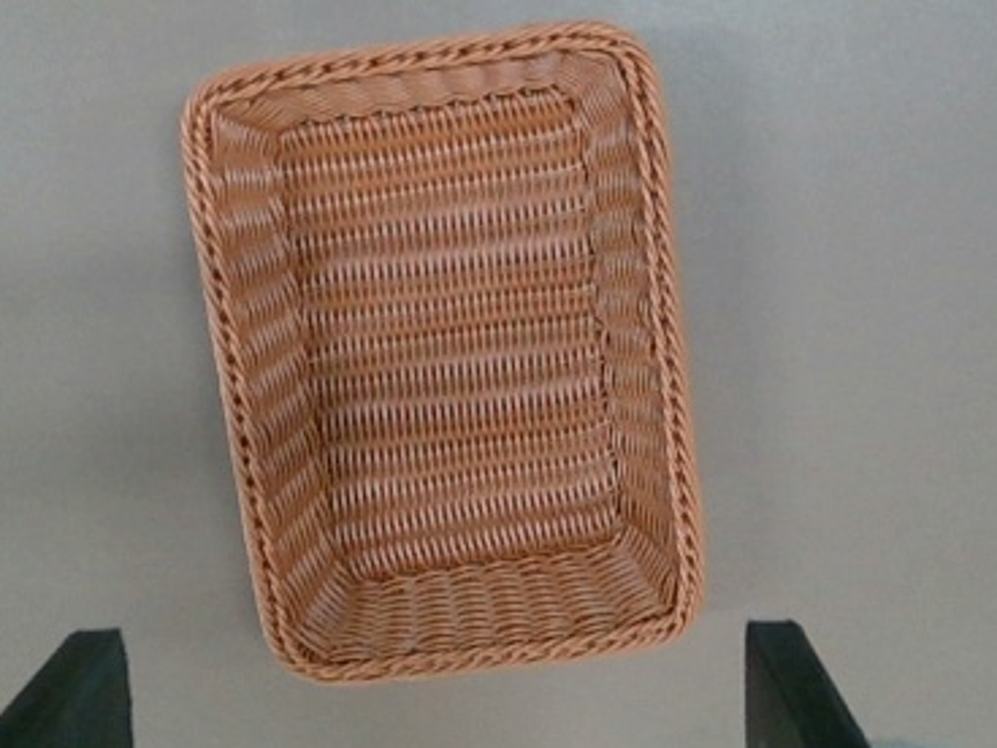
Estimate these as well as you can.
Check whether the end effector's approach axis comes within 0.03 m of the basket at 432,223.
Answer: No.
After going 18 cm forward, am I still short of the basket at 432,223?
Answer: Yes.
